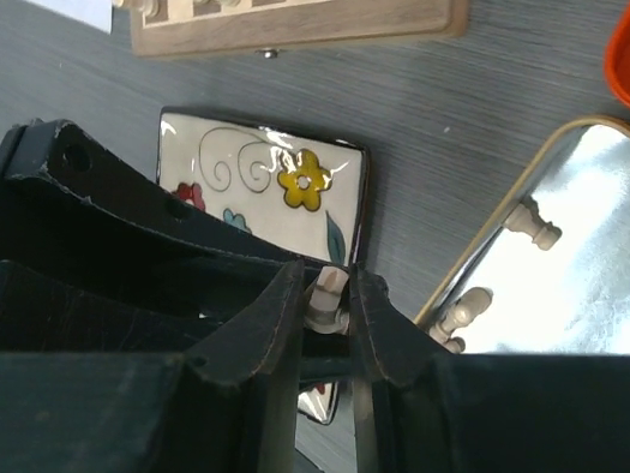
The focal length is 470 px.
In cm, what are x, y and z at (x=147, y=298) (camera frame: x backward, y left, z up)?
(-15.3, 5.3, -2.0)

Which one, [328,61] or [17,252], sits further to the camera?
[328,61]

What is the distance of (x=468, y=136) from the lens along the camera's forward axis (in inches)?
10.64

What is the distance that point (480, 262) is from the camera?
27.6cm

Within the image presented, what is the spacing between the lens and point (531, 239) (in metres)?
0.256

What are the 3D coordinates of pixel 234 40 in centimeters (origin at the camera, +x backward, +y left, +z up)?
(-33.3, 5.8, 14.1)

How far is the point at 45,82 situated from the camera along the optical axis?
55.2 cm

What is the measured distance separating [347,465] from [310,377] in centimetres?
26.0

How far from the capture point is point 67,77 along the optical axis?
1.711 feet

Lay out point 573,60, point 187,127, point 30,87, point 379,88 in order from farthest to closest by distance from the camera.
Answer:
point 30,87 > point 187,127 > point 379,88 > point 573,60

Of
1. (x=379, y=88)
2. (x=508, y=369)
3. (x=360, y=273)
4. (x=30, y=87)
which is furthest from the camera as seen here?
(x=30, y=87)

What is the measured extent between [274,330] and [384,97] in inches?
9.35

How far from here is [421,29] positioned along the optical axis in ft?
0.823

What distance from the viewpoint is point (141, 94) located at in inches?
17.64

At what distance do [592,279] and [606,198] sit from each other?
0.142 feet

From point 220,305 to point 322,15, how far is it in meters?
0.205

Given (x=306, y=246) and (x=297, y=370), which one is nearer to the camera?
(x=297, y=370)

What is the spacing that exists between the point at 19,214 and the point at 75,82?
0.462 metres

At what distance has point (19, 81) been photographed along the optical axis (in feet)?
1.935

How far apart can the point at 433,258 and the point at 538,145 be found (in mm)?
93

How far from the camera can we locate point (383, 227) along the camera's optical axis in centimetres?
31.6

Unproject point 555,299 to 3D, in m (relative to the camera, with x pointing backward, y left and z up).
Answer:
(-0.255, -0.133, -0.035)

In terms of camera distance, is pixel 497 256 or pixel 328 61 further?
pixel 328 61
